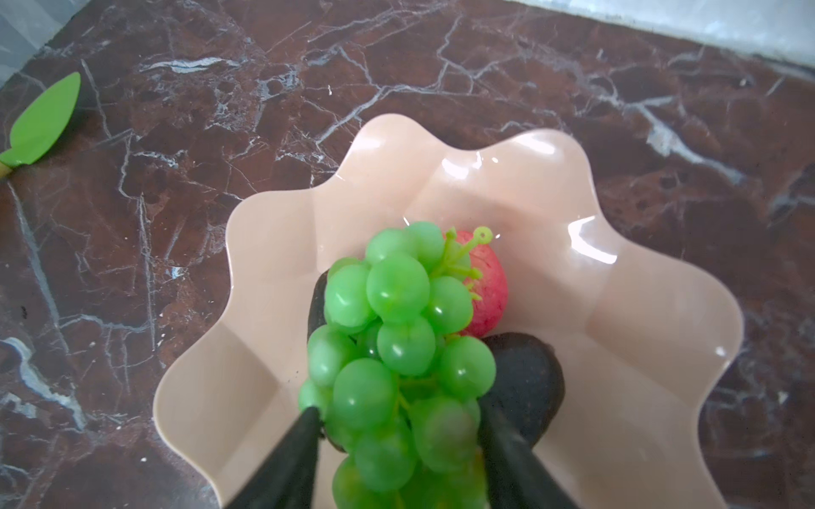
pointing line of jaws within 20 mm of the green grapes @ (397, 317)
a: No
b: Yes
a
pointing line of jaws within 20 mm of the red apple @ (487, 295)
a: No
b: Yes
a
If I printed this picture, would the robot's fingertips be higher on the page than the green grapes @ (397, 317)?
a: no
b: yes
a
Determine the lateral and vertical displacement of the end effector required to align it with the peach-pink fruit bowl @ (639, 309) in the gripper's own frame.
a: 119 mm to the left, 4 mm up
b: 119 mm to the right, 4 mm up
b
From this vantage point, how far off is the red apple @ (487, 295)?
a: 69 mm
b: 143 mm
b
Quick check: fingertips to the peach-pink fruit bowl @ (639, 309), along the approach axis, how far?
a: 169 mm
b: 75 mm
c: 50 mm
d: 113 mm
c
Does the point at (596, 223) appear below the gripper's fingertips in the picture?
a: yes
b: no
b
